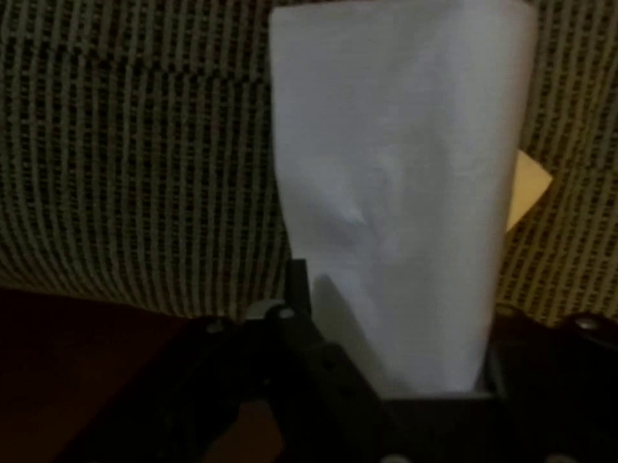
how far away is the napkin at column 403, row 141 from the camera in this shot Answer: 136mm
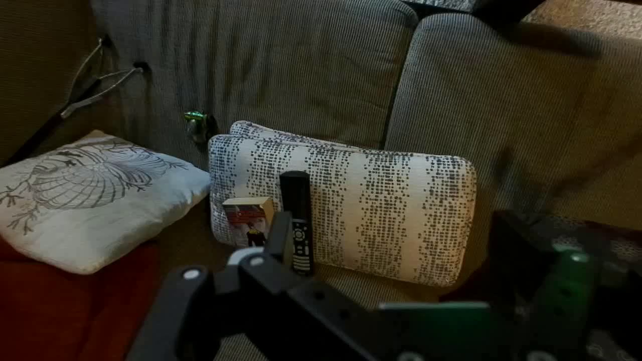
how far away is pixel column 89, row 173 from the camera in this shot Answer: 818mm
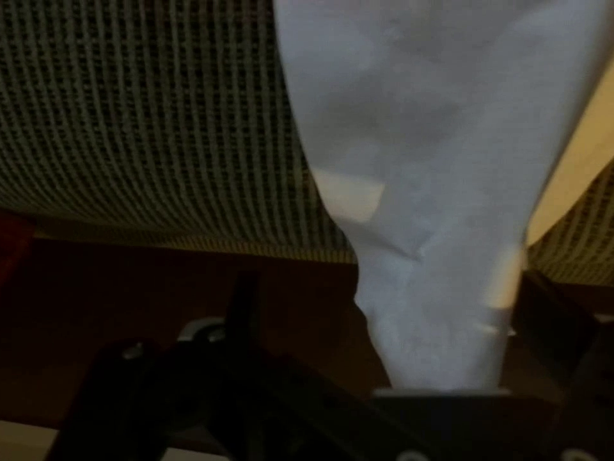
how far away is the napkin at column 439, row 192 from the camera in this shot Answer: 159mm
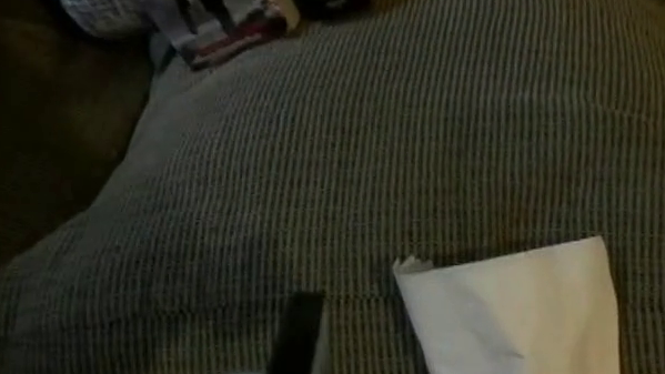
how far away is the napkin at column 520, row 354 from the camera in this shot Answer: 424mm
